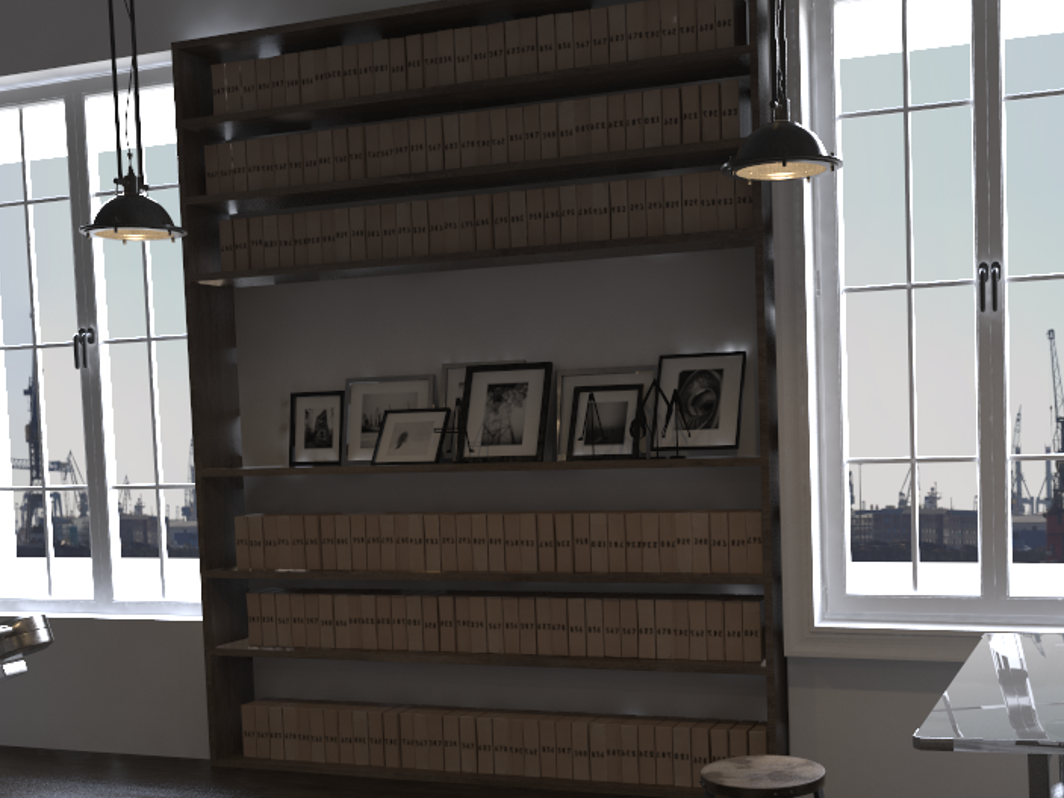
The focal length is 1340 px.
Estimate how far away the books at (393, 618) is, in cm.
549.9
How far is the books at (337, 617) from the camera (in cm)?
558.8
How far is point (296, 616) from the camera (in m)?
5.63
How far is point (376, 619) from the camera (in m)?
5.48
